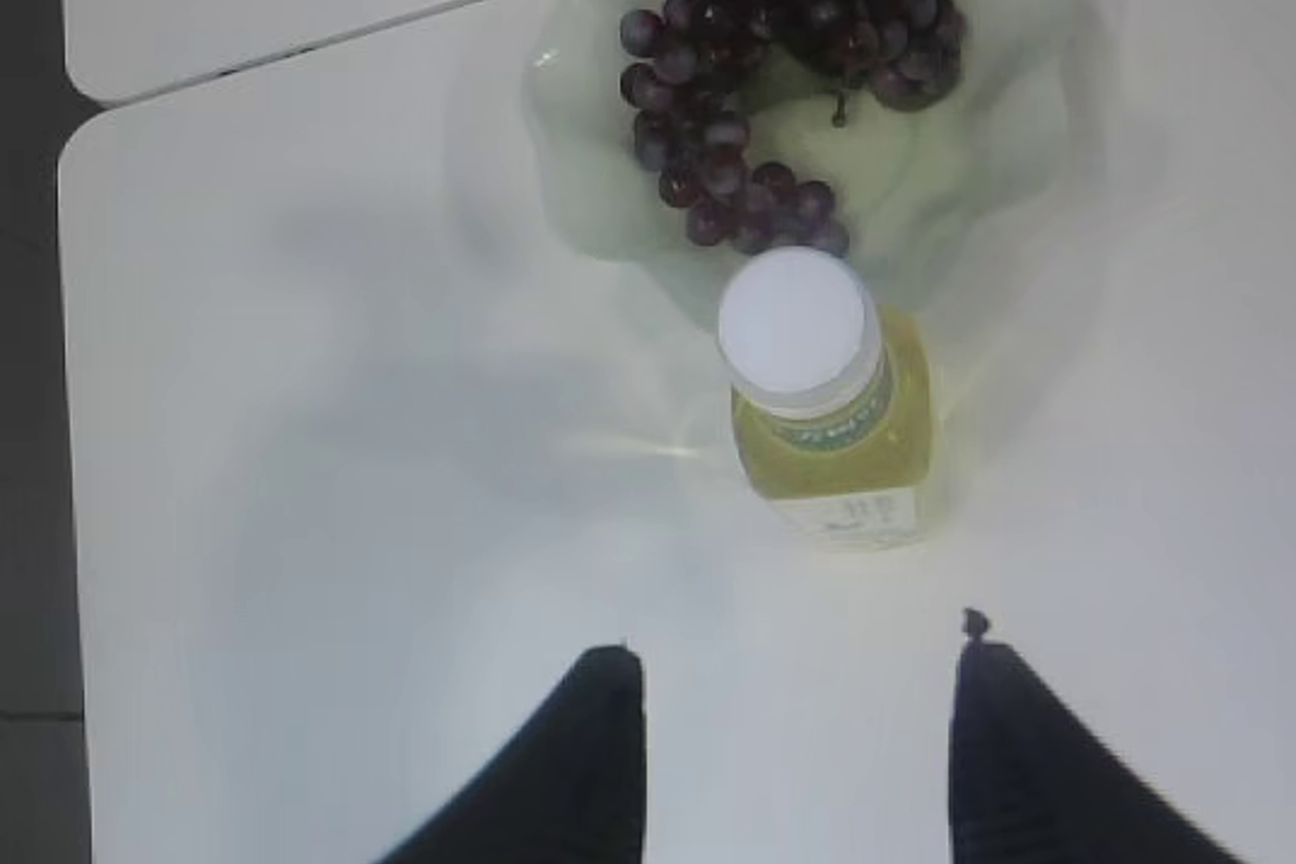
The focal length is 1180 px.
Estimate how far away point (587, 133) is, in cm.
50.4
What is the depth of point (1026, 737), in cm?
9.6
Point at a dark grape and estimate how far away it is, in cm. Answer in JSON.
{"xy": [640, 30], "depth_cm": 48.5}
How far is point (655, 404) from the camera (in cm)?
50.8
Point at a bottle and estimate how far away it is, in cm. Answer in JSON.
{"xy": [829, 368], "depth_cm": 28.5}
